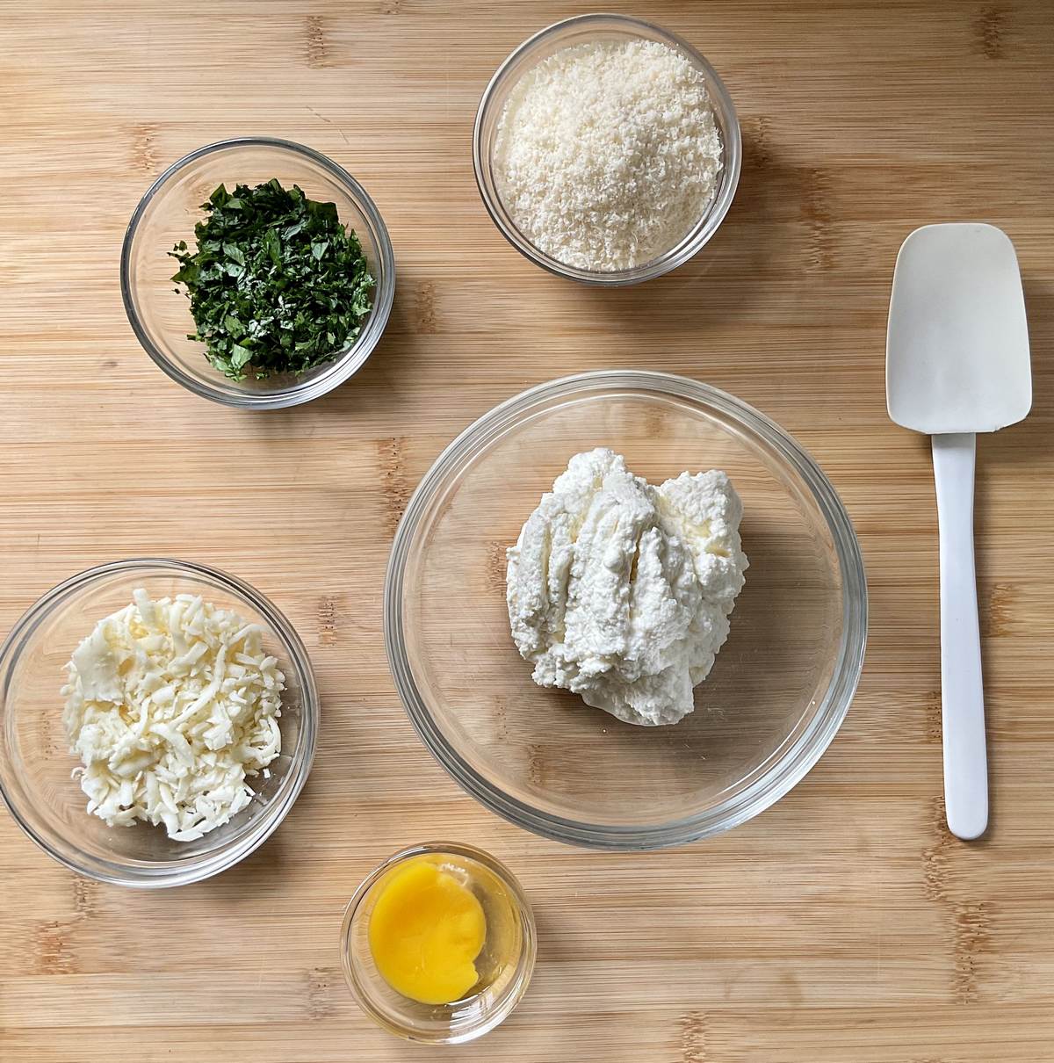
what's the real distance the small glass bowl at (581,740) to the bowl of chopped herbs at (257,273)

~0.19 metres

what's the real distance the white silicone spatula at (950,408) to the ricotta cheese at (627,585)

~0.14 metres

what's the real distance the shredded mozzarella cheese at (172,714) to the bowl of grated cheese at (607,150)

~0.23 metres

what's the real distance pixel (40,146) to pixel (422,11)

~0.14 metres

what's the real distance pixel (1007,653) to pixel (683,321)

~0.16 metres

